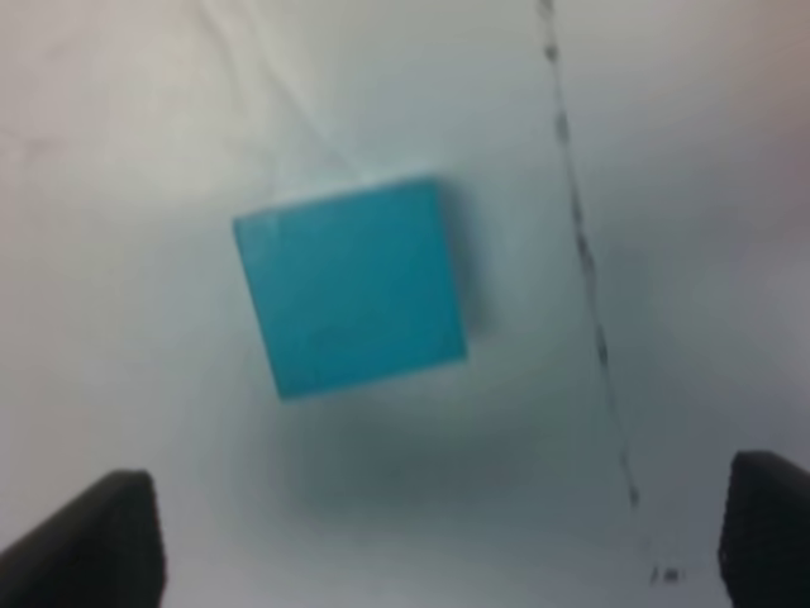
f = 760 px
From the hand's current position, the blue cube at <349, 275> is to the left.
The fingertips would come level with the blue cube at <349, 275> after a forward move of 0.047 m.
